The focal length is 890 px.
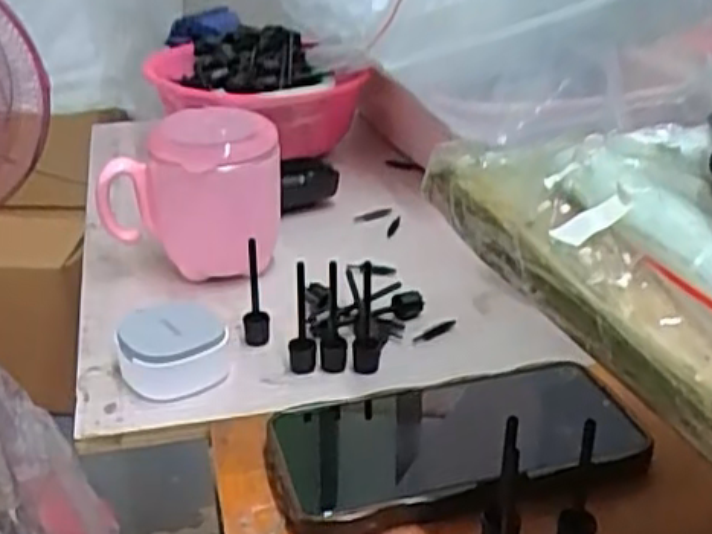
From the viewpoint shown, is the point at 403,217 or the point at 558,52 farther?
the point at 403,217

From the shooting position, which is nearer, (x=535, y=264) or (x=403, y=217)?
(x=535, y=264)

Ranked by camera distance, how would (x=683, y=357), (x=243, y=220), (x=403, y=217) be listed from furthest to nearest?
(x=403, y=217) → (x=243, y=220) → (x=683, y=357)

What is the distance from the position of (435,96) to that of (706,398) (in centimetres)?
32.3

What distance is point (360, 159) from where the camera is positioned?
76.4cm

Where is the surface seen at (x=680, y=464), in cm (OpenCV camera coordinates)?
(14.2, 8.6, 38.6)

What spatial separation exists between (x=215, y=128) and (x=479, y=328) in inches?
7.76

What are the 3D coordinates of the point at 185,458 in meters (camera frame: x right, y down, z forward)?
(-0.253, 0.284, 1.317)

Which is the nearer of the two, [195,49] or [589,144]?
[589,144]

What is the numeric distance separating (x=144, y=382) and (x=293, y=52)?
360 millimetres

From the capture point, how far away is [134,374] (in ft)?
1.487

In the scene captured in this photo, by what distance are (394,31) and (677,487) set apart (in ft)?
0.801

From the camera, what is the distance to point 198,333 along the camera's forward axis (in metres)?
0.454

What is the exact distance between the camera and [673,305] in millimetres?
240

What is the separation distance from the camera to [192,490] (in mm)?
1340

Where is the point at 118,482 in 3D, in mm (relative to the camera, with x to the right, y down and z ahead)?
(-364, 331, 1361)

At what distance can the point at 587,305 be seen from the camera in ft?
0.842

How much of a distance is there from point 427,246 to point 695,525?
0.933 feet

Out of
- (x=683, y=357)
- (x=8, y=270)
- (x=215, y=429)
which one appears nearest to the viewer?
(x=683, y=357)

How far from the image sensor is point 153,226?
57.9 centimetres

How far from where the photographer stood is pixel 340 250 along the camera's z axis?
645mm

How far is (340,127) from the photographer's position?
73.8 cm

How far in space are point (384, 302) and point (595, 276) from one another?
0.884 feet
